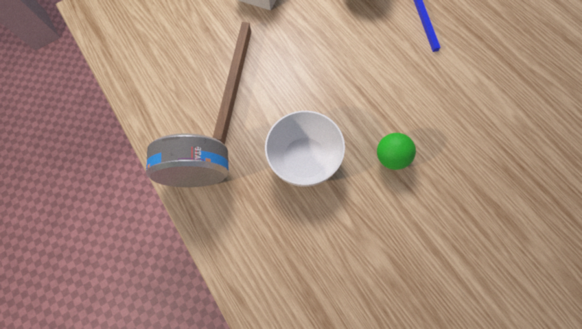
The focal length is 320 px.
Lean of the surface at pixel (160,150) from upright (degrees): 70
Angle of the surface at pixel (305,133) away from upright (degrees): 42
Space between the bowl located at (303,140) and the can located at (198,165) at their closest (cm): 4.2
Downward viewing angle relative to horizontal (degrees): 71
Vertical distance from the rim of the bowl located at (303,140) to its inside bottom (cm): 3.7
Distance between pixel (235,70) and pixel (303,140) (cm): 12.9
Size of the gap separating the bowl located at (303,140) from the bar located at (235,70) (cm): 6.1
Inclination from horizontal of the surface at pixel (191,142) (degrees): 22
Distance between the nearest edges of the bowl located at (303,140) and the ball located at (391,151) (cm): 4.0
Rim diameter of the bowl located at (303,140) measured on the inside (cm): 8.4
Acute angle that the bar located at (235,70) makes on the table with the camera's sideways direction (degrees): 81
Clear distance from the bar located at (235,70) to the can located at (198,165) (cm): 1.8
